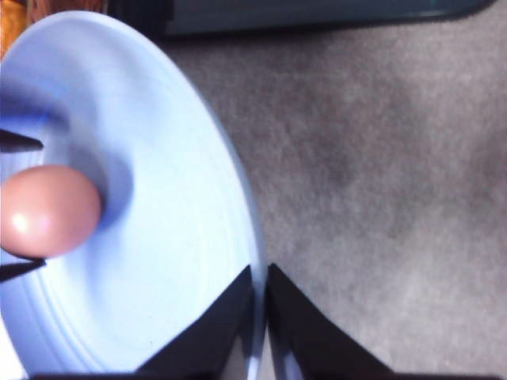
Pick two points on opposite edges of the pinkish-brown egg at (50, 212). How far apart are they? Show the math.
True span: about 4.3 cm
Opposite edges: (50, 165), (50, 256)
Span in the image = 256 - 165 = 91 px
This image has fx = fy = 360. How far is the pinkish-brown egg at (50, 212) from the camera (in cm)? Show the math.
Distance from the camera = focal length * true span / span in the image = 360 * 4.3 / 91 = 17.0 cm
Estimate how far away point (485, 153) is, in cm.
14.9
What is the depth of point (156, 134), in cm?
15.1
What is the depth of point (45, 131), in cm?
18.9
